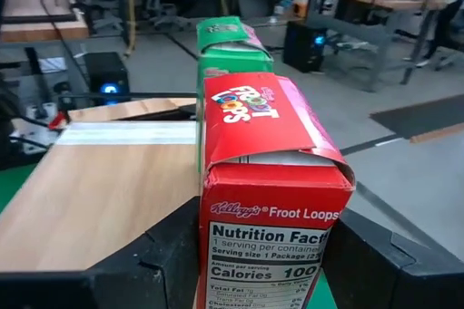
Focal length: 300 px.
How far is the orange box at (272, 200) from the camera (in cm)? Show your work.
Physical size ≈ 3.9 cm
Endpoints: (201, 198), (346, 203)
Apparent size = √((346 - 201)² + (203 - 198)²) = 145 px
Depth = focal length × physical size / apparent size = 300 × 3.9 / 145 = 8.1 cm
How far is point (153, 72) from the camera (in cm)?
313.6
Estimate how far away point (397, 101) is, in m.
2.79
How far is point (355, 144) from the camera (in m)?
2.15
